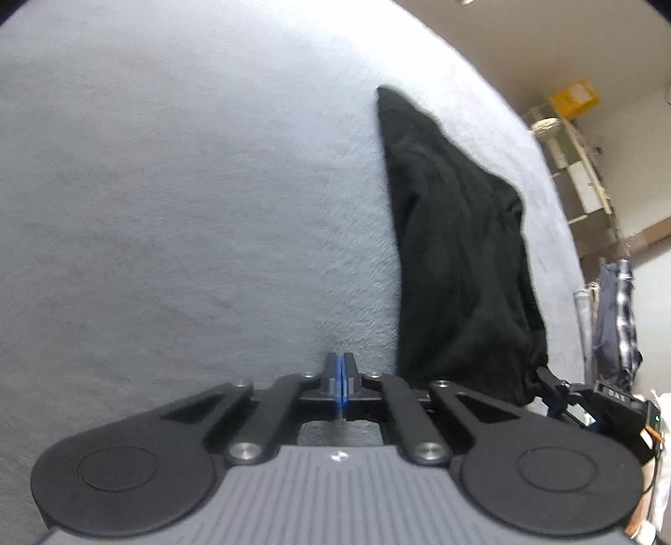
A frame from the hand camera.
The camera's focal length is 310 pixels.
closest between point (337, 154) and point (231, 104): point (231, 104)
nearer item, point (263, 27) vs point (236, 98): point (236, 98)
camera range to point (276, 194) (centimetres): 15
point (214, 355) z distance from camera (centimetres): 11
